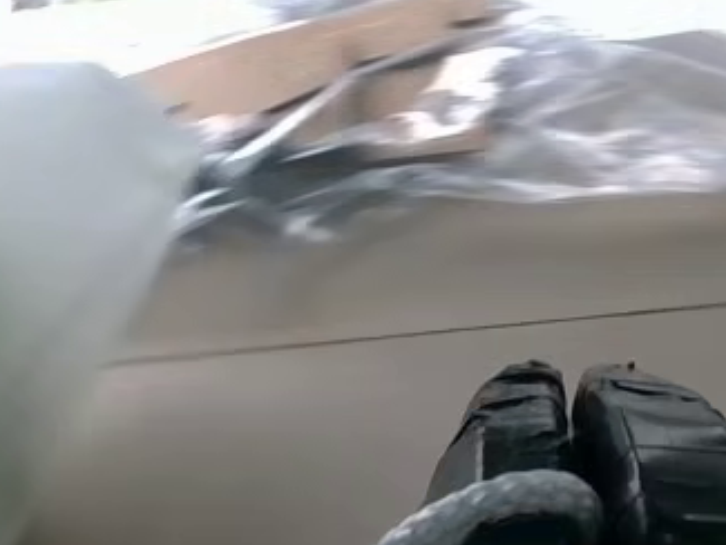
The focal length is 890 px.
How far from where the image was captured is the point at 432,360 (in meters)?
0.226

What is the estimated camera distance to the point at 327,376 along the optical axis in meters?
0.230

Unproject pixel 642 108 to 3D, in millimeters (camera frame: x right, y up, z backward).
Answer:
(88, 52, -271)

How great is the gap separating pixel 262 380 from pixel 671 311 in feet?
0.353

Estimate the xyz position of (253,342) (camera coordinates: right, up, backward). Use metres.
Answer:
(-0.030, -0.020, -0.248)

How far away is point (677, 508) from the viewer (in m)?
0.060

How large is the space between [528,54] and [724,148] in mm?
77

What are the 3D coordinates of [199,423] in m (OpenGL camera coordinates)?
(-0.040, -0.038, -0.223)

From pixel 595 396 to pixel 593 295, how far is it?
0.158 metres

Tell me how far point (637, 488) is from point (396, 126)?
22.6cm

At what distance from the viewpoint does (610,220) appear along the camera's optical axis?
25.3 cm

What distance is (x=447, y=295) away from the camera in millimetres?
247

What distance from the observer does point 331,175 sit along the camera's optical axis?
0.276m

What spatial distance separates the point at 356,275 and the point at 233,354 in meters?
0.043

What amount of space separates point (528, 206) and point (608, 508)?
8.18 inches

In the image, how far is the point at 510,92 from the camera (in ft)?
0.934

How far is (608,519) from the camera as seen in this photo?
6.4 cm

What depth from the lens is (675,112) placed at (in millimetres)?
268
